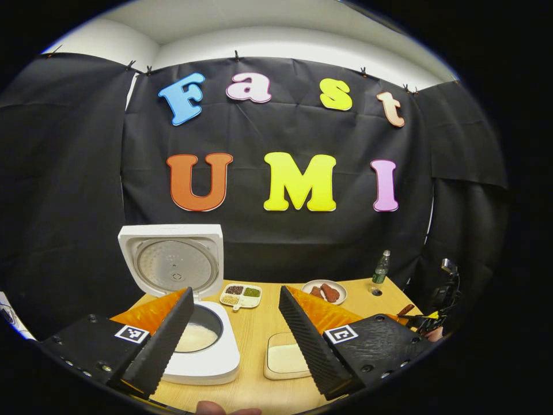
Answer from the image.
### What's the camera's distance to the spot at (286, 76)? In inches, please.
The camera is 27.8 inches from the spot at (286, 76).

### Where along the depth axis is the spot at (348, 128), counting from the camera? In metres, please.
Roughly 0.773 metres from the viewpoint.

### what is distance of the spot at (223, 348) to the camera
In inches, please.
The spot at (223, 348) sits about 9.3 inches away.

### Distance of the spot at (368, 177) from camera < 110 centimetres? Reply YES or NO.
YES.

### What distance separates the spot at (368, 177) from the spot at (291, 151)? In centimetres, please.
~40.5 centimetres

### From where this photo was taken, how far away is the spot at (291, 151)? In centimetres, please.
78.2 centimetres, roughly.

